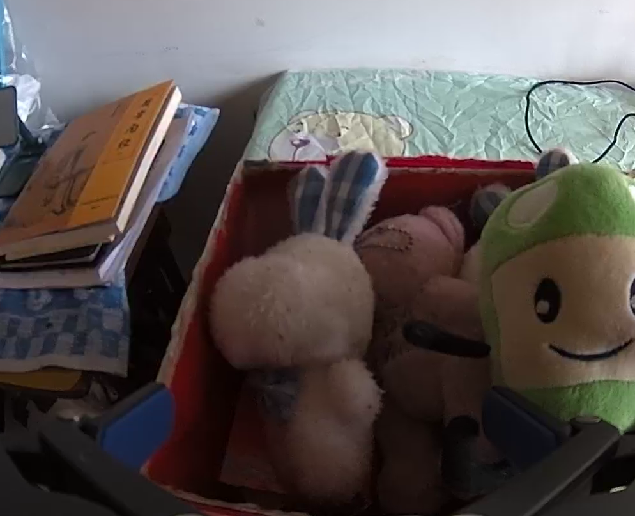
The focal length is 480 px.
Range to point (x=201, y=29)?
Around 23.4in.

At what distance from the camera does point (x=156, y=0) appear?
Around 22.1in.

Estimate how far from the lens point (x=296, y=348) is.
Around 7.3in.

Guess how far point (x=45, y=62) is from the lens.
Around 24.8in.

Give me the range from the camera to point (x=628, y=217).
Around 5.2in.

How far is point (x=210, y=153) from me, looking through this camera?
Around 29.5in.

